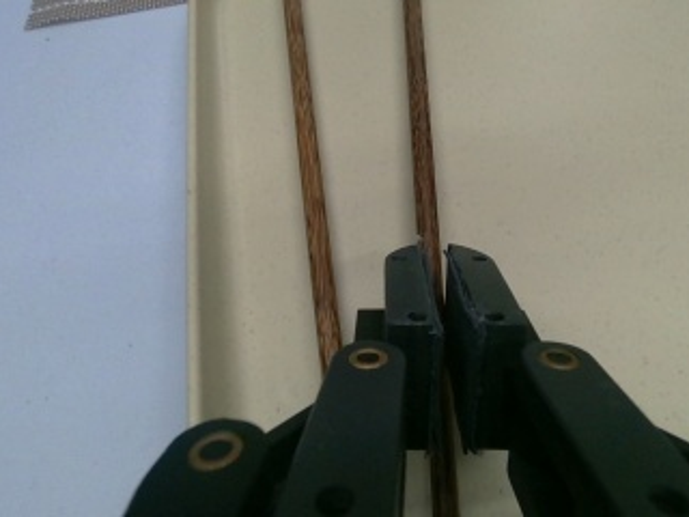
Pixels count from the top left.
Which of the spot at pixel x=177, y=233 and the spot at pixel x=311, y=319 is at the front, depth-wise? The spot at pixel x=311, y=319.
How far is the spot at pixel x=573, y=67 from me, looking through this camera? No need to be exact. 15cm.
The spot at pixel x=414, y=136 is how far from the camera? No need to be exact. 15cm.
